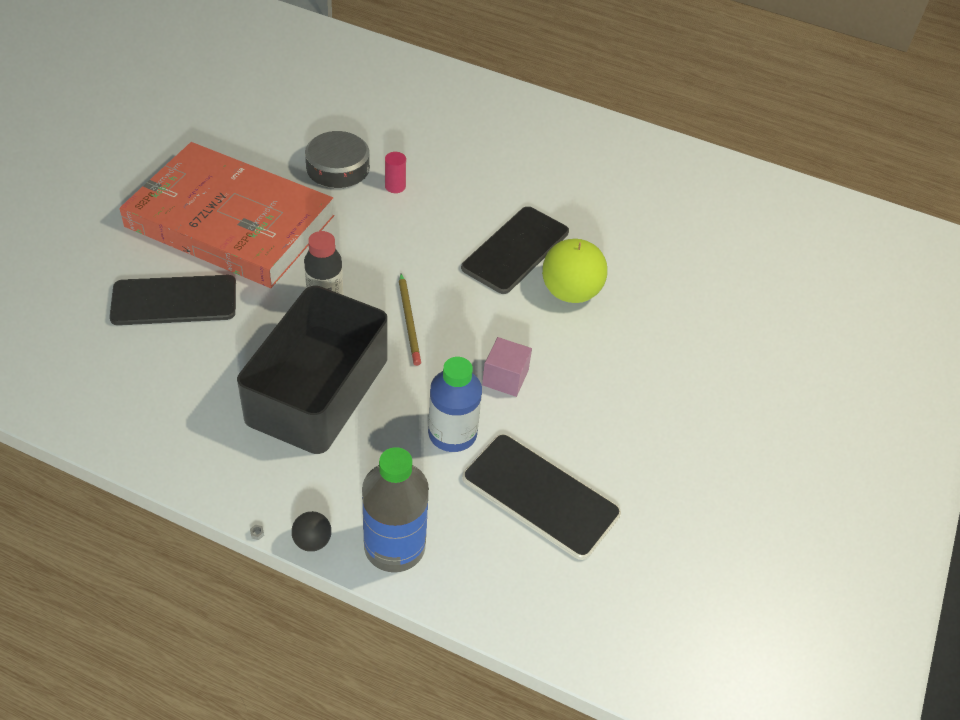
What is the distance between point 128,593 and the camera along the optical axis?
1718 mm

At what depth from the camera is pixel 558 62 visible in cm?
272.7

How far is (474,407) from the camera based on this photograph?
1.113 meters

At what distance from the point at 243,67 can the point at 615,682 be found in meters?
1.044

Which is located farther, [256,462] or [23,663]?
[23,663]

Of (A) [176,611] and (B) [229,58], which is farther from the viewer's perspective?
(A) [176,611]

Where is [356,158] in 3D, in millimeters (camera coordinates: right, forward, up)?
(-163, 1408, 266)

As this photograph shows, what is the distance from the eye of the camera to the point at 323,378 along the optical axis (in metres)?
1.210

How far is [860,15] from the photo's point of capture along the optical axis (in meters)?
2.841

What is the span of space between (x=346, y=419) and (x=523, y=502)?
8.55 inches

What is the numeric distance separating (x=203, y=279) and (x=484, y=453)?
414mm

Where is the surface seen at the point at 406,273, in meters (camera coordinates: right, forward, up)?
(-0.091, 1.329, 0.108)

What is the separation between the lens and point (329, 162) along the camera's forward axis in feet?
4.590

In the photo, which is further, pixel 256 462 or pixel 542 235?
pixel 542 235

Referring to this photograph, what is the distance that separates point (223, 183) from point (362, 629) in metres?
0.752

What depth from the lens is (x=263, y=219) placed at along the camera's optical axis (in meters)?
1.327

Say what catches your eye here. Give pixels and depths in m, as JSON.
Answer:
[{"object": "phone", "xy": [542, 496], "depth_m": 1.123}]

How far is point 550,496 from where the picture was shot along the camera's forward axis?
112.4cm
